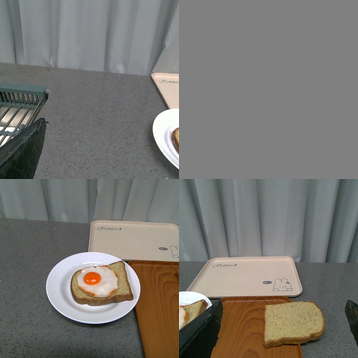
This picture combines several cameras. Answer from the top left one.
With depth held fixed, what translation aligns the gripper with the round white plate located at <165, 134>? 6.4 inches right, then 8.5 inches down
Tool tip moves 4 inches along its heading. Still short of the round white plate located at <165, 134> afterwards? yes
